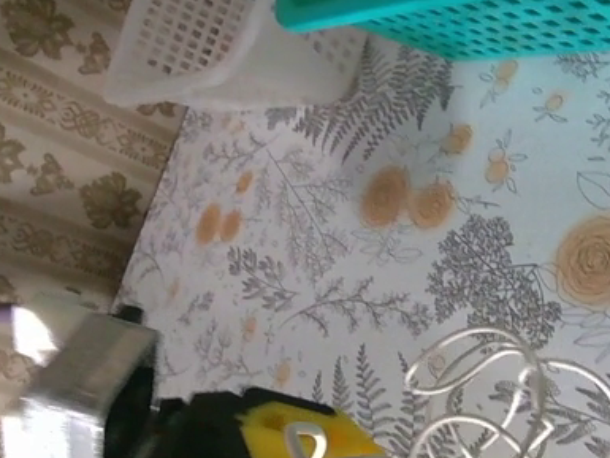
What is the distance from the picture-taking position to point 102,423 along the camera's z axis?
6.43 inches

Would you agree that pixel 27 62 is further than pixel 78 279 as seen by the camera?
No

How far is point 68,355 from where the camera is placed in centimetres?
17.5

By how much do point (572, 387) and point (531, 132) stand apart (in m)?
0.13

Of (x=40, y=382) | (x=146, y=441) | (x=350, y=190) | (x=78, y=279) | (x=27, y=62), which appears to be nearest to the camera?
(x=40, y=382)

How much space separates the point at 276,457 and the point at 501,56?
9.35 inches

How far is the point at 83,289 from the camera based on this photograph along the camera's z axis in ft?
2.35

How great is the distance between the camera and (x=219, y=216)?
0.54 metres

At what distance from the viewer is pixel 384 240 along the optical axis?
0.37 m

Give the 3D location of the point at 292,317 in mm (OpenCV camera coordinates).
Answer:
(-8, 59, 410)

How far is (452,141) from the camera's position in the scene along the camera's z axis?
35.2 centimetres

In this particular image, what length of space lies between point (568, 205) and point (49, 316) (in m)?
0.22

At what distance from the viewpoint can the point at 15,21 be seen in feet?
2.11

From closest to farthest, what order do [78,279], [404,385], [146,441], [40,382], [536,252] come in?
[40,382], [146,441], [536,252], [404,385], [78,279]

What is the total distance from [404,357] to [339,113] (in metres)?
0.20

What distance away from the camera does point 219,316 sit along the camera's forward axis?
0.48 metres

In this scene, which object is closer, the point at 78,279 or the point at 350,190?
the point at 350,190

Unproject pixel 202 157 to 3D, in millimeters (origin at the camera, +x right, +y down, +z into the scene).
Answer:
(-100, -68, 608)

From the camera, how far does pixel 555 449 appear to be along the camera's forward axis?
24.4 cm

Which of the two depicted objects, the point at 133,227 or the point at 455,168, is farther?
the point at 133,227

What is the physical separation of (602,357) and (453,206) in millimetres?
118

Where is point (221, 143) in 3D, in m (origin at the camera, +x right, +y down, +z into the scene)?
(-0.078, -0.079, 0.587)

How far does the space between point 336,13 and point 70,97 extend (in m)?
0.48
